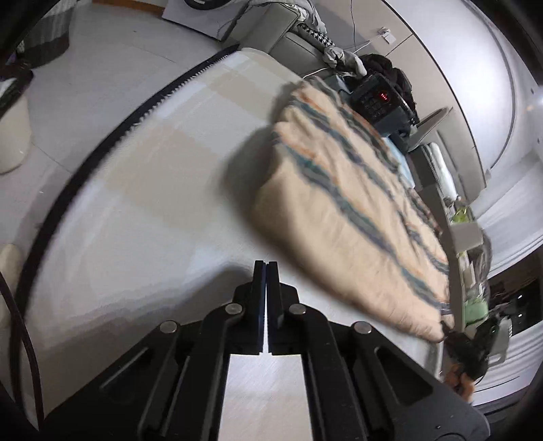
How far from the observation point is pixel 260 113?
0.668 feet

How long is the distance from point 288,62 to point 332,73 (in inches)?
12.87

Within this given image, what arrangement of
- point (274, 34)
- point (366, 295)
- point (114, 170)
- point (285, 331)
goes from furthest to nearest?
point (274, 34) > point (366, 295) > point (114, 170) > point (285, 331)

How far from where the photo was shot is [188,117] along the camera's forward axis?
5.79 inches

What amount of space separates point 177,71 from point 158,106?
1.11 metres

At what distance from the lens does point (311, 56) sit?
3.727 ft

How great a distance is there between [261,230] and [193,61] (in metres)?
1.38

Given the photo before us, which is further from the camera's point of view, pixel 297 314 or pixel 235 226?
pixel 235 226

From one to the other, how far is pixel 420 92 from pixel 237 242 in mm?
2906

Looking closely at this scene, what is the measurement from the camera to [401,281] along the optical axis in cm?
22.1

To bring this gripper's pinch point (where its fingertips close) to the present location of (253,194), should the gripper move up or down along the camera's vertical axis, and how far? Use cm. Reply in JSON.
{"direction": "up", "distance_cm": 4.7}

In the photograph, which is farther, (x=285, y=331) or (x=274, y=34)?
(x=274, y=34)

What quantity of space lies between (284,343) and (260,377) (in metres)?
0.08

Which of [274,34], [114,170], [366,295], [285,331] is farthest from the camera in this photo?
[274,34]

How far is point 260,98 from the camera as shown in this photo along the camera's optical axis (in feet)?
0.72

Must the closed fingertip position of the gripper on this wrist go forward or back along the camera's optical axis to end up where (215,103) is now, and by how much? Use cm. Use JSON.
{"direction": "forward", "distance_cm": 4.1}

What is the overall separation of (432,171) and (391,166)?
220.3 cm

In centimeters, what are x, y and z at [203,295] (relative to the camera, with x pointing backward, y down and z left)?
(-10.3, 4.5, 3.3)

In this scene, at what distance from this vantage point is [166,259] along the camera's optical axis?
99 mm

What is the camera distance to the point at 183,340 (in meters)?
0.06

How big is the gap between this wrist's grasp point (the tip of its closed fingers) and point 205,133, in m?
0.11

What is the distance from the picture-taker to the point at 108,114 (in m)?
0.58

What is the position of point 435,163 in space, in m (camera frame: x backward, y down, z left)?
(-1.848, -0.605, -2.111)

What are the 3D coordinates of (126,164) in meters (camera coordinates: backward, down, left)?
(-0.104, -0.030, 0.085)

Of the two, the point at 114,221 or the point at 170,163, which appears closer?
the point at 114,221

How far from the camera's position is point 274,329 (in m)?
0.07

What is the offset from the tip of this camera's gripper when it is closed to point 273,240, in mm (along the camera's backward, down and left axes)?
(-16, -14, -7)
